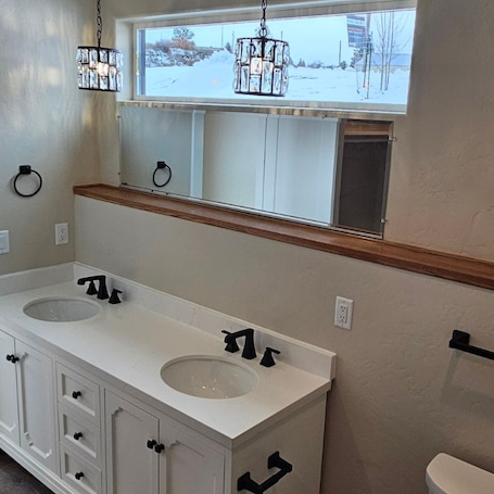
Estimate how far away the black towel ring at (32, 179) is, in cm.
262.9
